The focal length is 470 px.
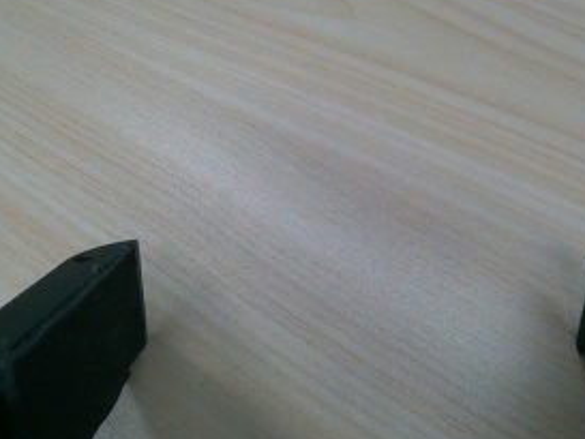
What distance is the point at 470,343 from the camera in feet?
0.316

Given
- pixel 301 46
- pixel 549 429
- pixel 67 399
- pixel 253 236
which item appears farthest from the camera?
pixel 301 46

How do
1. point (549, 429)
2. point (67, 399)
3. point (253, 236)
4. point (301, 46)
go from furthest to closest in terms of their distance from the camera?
point (301, 46) > point (253, 236) > point (549, 429) > point (67, 399)

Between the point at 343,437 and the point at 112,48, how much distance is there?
0.125m

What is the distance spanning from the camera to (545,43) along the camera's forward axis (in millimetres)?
136

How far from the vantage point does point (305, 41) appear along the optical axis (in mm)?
140

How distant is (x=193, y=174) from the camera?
0.119m

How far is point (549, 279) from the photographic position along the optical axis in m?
0.102

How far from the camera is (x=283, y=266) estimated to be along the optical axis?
0.350 feet

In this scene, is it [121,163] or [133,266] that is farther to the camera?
[121,163]

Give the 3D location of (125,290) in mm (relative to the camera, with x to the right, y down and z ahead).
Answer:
(-27, 12, 78)

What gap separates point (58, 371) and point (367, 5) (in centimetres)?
13.4

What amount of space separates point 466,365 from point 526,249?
0.104 ft

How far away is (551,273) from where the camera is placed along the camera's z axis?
103 mm

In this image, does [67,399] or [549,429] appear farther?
[549,429]

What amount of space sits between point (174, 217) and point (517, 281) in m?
0.081

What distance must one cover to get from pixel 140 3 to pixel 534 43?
12.3 centimetres

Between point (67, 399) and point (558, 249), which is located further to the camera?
point (558, 249)

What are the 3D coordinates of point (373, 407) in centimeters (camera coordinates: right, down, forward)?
(1.6, 3.8, 9.1)

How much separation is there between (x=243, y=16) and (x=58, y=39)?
5.6 cm

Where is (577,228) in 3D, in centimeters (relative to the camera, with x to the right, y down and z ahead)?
(6.8, 0.2, 10.7)

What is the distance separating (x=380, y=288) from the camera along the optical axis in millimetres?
103

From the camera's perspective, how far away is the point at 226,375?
0.096 m
